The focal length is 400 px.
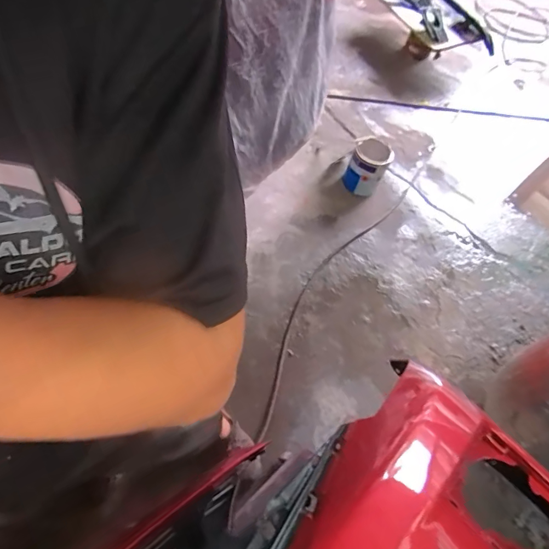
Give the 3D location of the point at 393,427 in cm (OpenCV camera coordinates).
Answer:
(24.3, 31.2, 81.0)

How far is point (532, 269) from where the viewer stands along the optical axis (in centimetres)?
161.6

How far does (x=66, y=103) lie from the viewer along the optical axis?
166mm

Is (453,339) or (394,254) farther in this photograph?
(394,254)

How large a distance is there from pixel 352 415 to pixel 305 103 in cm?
98.4

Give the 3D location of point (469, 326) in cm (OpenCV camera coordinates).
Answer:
(72.8, 19.5, 148.1)

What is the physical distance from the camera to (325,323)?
1470 millimetres

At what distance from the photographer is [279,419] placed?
1.288 meters

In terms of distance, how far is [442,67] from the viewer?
6.903ft

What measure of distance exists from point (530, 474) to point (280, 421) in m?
0.823

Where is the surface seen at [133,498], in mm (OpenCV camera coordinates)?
(-388, 619, 1097)

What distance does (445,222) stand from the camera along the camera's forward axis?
1.716 m

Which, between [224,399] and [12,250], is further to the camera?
[224,399]

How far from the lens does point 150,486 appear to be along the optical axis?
46.10 inches

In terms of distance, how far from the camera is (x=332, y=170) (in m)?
1.754

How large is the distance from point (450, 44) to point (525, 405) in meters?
1.684

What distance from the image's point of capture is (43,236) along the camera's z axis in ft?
0.635

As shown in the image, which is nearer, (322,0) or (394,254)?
(322,0)

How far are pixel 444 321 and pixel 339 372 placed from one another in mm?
454

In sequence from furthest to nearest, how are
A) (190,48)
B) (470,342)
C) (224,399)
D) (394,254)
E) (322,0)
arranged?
(394,254) > (470,342) > (322,0) > (224,399) > (190,48)

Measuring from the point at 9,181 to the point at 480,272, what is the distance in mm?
1722

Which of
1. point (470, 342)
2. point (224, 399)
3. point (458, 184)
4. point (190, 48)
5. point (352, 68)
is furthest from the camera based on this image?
point (352, 68)

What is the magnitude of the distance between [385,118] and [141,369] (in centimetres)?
204.7
